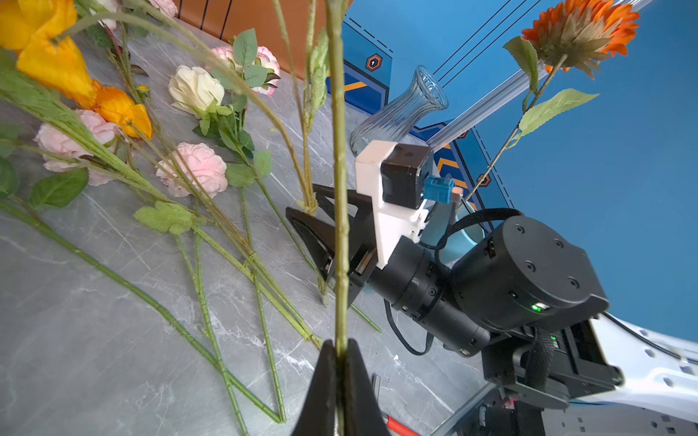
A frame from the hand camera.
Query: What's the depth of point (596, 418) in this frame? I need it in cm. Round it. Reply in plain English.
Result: The camera is separated from point (596, 418) by 34 cm.
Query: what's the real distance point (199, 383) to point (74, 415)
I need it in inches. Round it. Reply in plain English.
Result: The distance separating point (199, 383) and point (74, 415) is roughly 4 in.
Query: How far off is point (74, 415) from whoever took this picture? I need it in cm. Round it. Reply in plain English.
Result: Point (74, 415) has a depth from the camera of 20 cm.
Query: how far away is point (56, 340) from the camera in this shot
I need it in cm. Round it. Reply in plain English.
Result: The distance from the camera to point (56, 340) is 21 cm.
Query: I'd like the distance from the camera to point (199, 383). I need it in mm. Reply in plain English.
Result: Point (199, 383) sits 262 mm from the camera.
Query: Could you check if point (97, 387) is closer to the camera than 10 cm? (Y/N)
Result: N.
